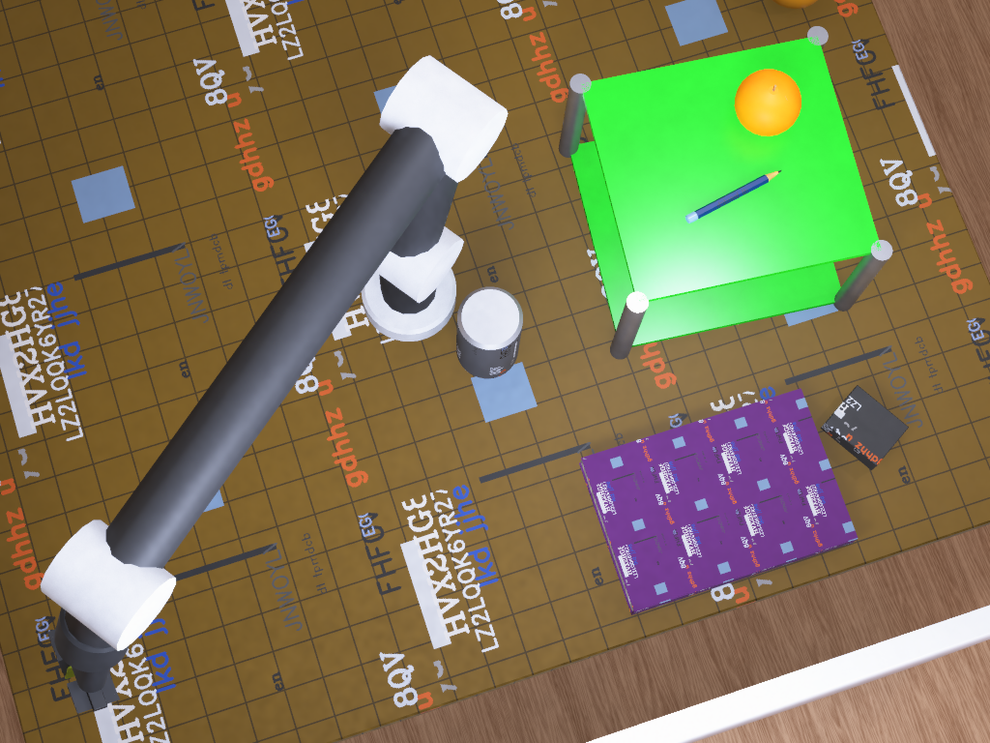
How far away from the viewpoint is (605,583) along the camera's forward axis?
182.9 centimetres

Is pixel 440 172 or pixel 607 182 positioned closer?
pixel 440 172

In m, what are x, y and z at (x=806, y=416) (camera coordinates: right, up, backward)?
(0.325, -0.047, -1.852)

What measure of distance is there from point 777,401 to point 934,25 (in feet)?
4.380

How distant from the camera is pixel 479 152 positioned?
5.093ft

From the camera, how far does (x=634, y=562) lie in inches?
71.15

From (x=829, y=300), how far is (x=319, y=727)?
0.701 meters

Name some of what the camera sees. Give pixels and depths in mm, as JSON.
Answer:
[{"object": "pencil", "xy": [730, 196], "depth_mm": 1747}, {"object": "can", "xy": [488, 332], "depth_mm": 1766}]

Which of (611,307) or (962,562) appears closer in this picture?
(611,307)

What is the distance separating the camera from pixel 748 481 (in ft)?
6.012

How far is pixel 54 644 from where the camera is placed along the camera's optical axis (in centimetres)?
165.9

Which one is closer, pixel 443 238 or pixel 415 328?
pixel 443 238

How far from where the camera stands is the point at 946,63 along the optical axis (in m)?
2.944

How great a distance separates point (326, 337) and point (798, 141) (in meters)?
0.551

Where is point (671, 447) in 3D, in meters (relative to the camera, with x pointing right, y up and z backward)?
(0.183, -0.079, -1.839)

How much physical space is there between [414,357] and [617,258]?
244 millimetres

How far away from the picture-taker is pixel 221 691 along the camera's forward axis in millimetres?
1789

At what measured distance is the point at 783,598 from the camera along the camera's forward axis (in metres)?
2.708
